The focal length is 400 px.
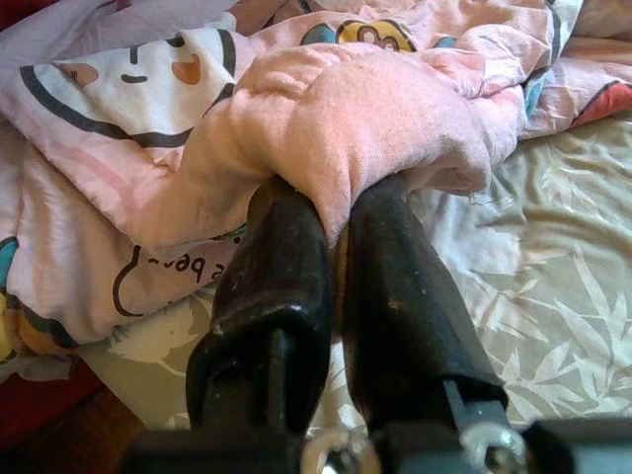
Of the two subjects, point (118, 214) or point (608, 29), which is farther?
point (608, 29)

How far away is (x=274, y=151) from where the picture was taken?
7.3 centimetres

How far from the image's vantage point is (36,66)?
0.281 metres

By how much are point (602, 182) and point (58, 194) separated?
447mm

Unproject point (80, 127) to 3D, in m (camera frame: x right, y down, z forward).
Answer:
(-0.164, -0.075, 0.282)

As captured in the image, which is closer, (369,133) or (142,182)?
(369,133)

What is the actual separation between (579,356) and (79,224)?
383 millimetres

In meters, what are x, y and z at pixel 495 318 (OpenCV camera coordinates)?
(0.146, 0.068, 0.315)

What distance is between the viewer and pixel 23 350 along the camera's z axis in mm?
278

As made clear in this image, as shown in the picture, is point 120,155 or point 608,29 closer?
point 120,155

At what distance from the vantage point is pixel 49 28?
1.166ft

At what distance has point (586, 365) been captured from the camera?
0.987 feet

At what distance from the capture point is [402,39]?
0.333 metres

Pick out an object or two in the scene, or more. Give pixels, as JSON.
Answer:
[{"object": "pink cartoon blanket", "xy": [374, 110]}]

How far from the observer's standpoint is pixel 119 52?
0.972 ft

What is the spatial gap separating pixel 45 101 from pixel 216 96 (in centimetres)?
11.6

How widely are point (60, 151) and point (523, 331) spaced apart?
370 mm

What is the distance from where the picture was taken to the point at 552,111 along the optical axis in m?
0.348
